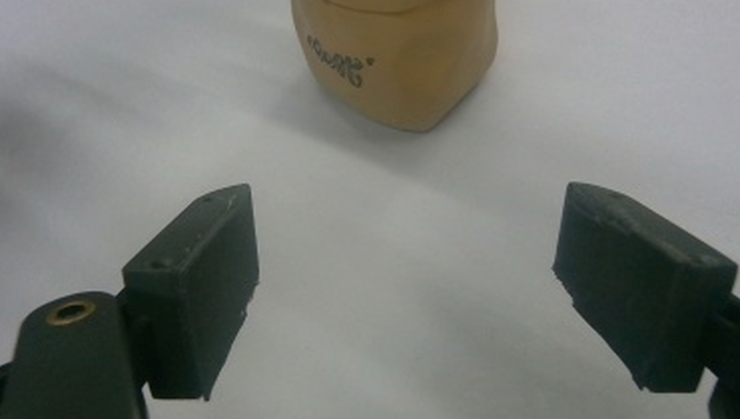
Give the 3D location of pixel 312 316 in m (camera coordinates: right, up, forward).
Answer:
(-0.020, -0.037, 0.149)

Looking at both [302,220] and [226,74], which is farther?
[226,74]

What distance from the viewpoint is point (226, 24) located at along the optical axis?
9.78 inches

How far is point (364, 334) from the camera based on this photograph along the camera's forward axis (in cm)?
14.3

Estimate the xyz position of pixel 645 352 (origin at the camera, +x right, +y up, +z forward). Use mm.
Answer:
(47, -25, 73)

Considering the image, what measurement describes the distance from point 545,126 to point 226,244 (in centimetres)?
14.0

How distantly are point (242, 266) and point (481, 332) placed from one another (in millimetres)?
82

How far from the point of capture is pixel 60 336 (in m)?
0.062

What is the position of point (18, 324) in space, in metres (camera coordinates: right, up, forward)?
(-0.135, -0.044, 0.168)

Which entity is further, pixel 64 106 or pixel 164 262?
pixel 64 106

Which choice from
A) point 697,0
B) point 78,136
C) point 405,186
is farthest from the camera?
point 78,136

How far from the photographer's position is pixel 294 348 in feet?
0.473

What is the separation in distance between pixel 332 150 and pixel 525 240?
0.087 m

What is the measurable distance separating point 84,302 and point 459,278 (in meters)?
0.109

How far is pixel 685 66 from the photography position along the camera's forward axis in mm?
177

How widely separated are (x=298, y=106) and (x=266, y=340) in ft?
0.356

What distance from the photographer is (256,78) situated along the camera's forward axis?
0.720 feet

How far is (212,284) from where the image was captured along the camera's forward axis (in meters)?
0.077

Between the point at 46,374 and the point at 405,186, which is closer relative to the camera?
the point at 46,374

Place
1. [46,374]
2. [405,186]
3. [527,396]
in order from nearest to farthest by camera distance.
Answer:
[46,374] → [527,396] → [405,186]

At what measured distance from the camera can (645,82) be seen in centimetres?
17.7

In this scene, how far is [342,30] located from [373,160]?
5.3 cm

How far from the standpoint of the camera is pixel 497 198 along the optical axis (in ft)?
0.527
